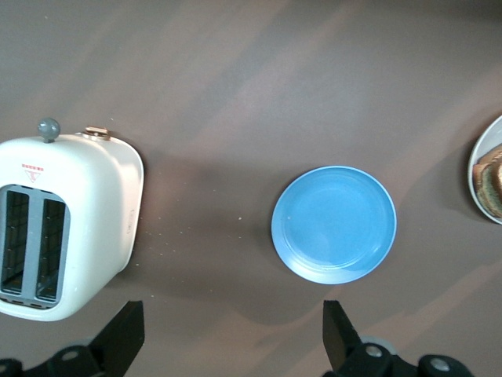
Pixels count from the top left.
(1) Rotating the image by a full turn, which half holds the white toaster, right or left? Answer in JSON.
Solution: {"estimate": "left"}
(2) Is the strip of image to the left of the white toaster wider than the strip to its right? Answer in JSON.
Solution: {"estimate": "no"}
